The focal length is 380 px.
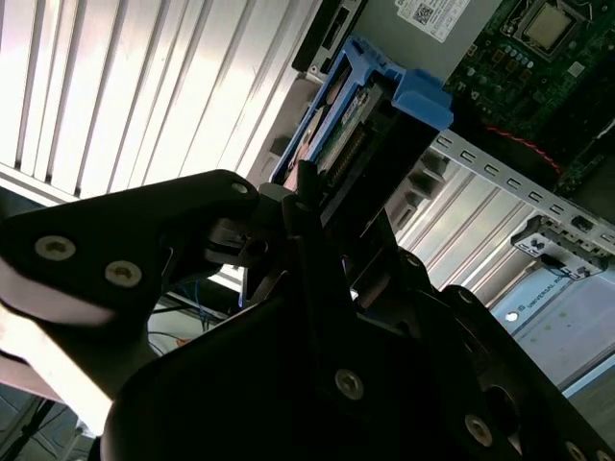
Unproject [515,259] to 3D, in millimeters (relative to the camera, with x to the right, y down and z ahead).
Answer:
(289, 44, 521)

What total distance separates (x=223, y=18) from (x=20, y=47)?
236 mm

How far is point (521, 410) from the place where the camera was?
0.094 meters

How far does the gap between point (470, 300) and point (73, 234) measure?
111mm

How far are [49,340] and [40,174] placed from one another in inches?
21.42

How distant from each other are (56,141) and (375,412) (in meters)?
0.547

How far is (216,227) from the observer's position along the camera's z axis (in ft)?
0.344

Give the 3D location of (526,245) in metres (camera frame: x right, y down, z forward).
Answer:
(0.212, 0.017, 0.364)

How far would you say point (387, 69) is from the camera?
140mm

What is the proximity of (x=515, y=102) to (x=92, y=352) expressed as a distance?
1.484 feet

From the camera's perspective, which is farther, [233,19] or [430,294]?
[233,19]

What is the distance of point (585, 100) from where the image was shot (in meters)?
0.375

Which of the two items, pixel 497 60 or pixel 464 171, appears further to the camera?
pixel 464 171

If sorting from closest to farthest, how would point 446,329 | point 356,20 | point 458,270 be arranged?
point 446,329
point 356,20
point 458,270

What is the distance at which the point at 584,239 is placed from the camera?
35.7cm

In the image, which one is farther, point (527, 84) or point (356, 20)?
point (527, 84)

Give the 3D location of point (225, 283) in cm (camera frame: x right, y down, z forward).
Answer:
(-12.3, 8.4, 57.5)

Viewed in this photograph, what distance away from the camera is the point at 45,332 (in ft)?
0.217

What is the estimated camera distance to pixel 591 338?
0.556 meters

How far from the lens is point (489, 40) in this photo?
37.4 centimetres

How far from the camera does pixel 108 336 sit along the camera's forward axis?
0.068 metres

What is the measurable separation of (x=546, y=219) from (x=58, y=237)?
392mm

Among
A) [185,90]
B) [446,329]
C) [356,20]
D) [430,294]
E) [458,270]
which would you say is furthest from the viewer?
[458,270]
